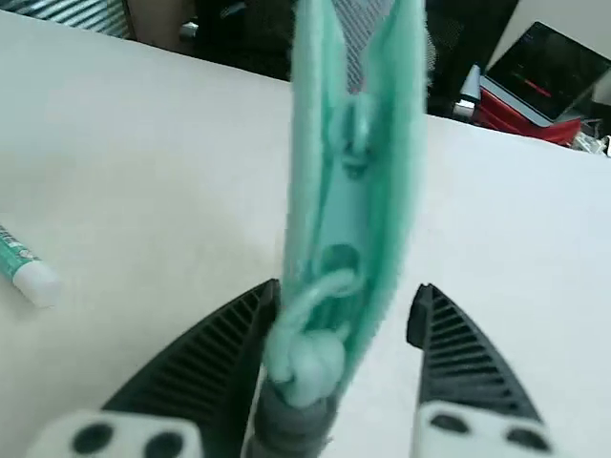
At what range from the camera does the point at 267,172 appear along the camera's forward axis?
0.395m

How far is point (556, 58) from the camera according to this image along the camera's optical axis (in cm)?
122.8

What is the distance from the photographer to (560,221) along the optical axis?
406mm

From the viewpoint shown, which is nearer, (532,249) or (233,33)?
(532,249)

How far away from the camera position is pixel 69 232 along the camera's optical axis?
1.034ft

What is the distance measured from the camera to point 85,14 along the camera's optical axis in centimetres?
99.0

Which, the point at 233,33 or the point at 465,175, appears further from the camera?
the point at 233,33

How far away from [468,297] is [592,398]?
99 millimetres

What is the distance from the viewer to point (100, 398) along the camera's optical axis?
23.8 cm

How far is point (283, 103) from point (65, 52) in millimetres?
258

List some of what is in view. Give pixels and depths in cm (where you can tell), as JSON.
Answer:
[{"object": "white tube", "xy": [24, 272], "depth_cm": 26.4}, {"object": "zip cord", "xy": [310, 358]}]

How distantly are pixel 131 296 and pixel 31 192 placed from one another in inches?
5.30

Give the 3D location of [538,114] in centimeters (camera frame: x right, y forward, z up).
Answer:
(63.5, 122.8, 32.8)

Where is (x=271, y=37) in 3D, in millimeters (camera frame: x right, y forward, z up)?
(-76, 752, 334)

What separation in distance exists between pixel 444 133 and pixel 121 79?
1.184ft

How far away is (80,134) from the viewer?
1.298 feet

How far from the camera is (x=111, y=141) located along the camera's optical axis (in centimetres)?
39.4

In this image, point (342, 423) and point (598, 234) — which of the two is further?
point (598, 234)
